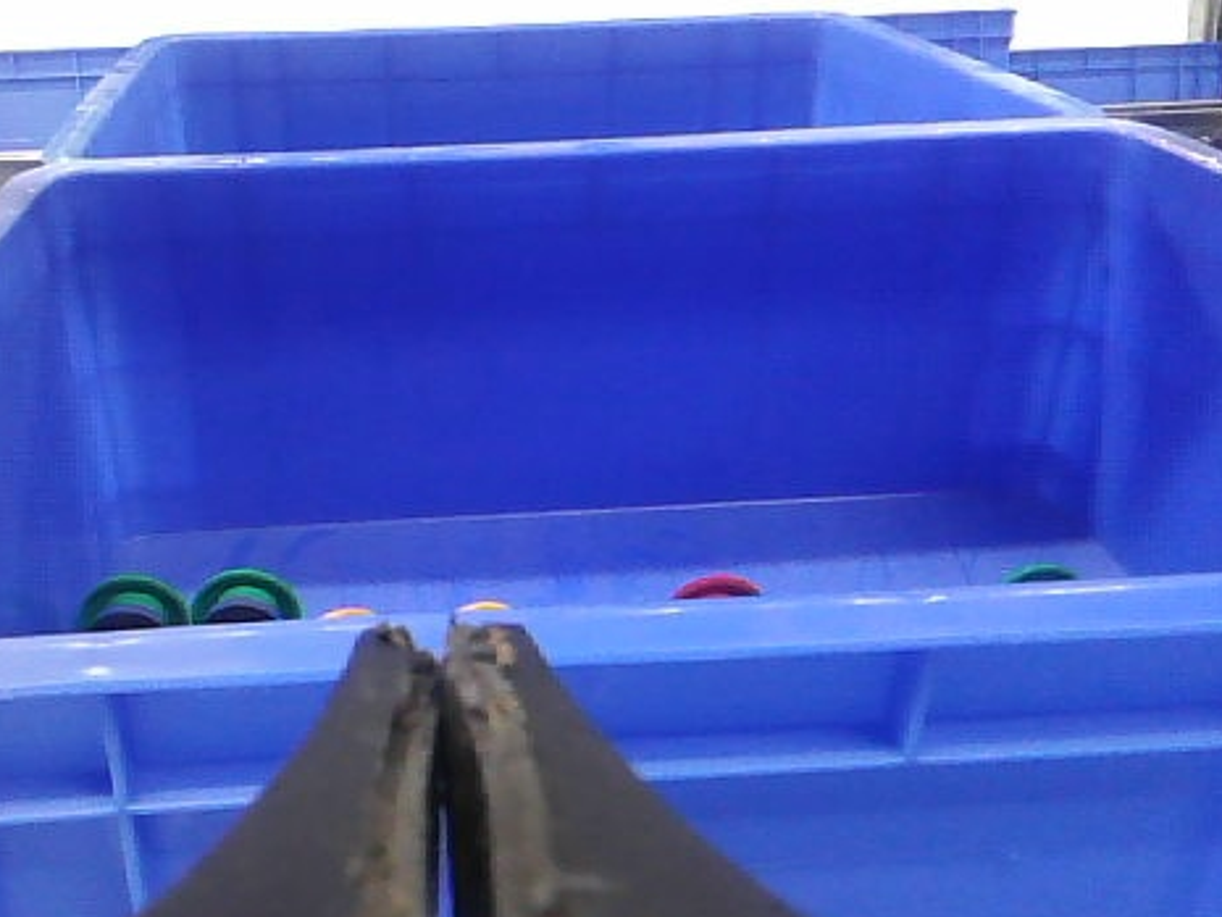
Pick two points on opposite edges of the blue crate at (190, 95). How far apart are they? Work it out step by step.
Real size: about 42.1 cm
Opposite edges: (88, 99), (986, 67)
Size in pixels = sqrt((986 - 88)^2 + (99 - 67)^2) = 899 px
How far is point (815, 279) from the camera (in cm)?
51.2
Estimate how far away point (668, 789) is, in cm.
22.5
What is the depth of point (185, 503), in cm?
53.3
